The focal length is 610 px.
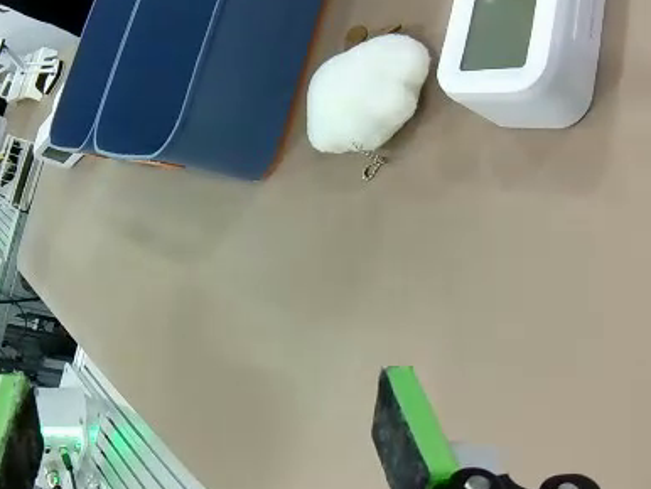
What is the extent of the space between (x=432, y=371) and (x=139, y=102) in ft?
1.36

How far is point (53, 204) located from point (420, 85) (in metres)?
0.86

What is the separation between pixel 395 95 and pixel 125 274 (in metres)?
0.44

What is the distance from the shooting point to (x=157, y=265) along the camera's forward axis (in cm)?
61.3

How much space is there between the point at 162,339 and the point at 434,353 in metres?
0.32

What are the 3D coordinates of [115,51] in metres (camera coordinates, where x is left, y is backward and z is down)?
(0.273, -0.743, -0.254)

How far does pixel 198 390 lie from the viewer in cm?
50.1

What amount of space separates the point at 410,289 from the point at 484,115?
0.11 m

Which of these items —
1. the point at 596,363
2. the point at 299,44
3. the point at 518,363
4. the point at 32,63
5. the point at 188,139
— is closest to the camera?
the point at 596,363

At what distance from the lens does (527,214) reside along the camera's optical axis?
306 mm

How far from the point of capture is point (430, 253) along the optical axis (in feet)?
1.15

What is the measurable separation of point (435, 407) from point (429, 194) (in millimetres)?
123

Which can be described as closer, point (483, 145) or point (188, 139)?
point (483, 145)

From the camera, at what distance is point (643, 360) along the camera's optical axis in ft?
0.79

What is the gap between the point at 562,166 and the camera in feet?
0.97

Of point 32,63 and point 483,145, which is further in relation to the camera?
point 32,63

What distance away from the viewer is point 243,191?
1.703 ft

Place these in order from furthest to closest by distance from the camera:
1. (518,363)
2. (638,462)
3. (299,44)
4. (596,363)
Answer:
(299,44) > (518,363) > (596,363) > (638,462)

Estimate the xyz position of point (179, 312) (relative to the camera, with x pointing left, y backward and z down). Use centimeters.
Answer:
(13.5, -55.6, 6.4)

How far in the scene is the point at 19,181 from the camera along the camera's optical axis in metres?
1.91

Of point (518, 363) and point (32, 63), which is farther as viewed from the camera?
point (32, 63)

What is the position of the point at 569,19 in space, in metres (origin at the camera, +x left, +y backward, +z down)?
(-0.119, -0.263, -0.105)

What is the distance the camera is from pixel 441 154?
0.36 m
